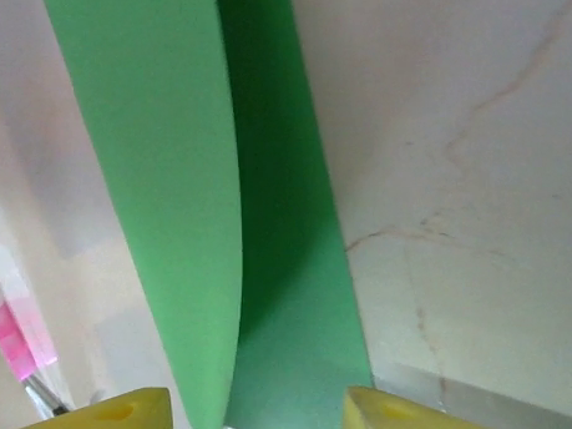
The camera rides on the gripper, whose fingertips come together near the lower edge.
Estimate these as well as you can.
TCP approach distance the raised curl located at <166, 187>: 0.06 metres
